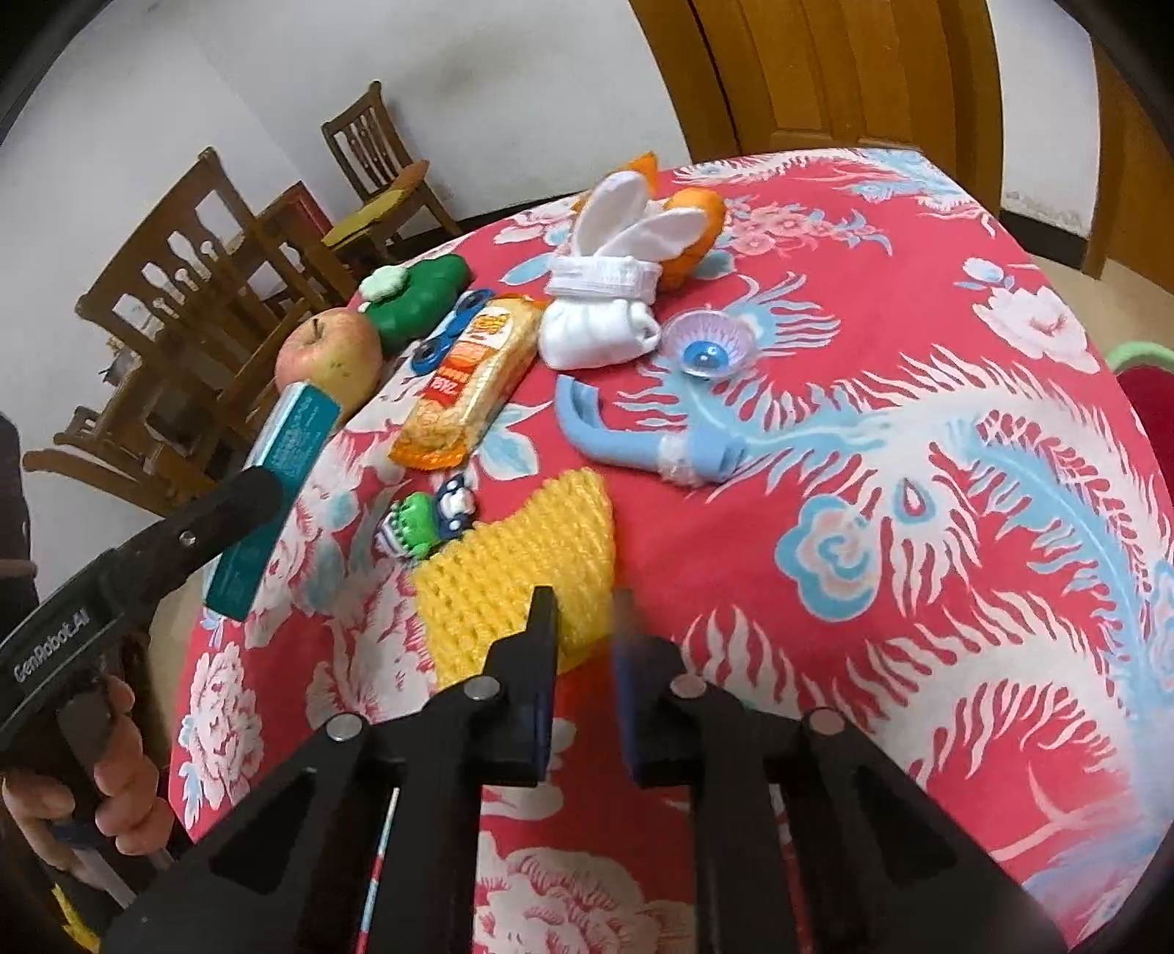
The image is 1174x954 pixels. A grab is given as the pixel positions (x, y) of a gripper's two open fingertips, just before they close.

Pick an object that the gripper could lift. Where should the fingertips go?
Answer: [[550, 418], [754, 491]]

